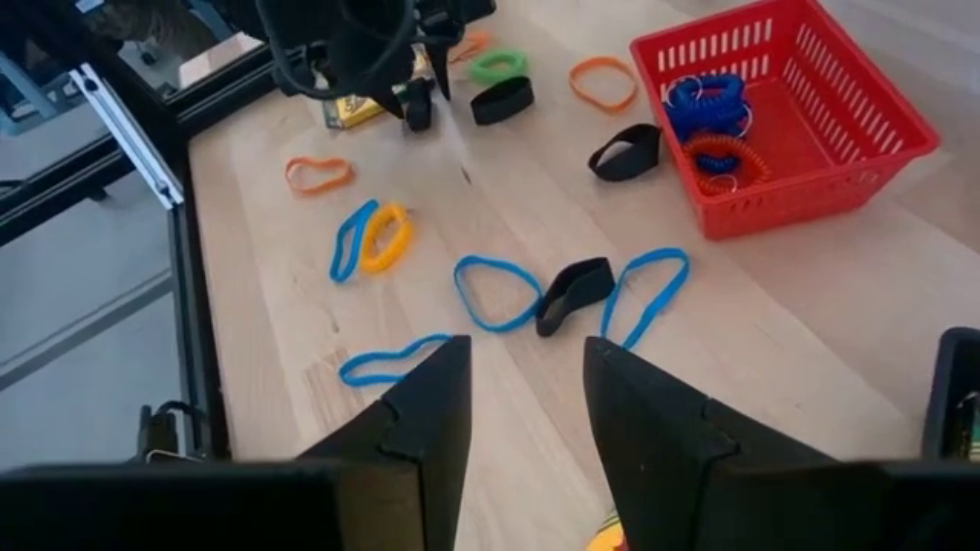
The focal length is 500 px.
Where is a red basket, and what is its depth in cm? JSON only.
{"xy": [858, 146], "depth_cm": 28.3}
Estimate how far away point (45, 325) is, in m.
1.818
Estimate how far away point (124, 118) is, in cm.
48.3
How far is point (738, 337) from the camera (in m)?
0.267
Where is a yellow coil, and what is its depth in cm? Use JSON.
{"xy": [388, 239], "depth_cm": 38.2}
